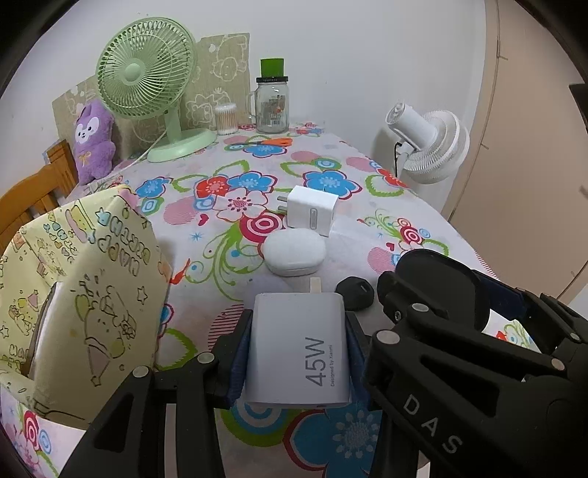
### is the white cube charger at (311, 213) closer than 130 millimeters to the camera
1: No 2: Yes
1

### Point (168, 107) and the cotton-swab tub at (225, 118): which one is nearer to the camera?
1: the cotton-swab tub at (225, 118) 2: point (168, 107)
2

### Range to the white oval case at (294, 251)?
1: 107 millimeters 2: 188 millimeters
2

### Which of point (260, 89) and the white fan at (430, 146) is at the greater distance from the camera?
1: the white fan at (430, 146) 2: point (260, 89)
1

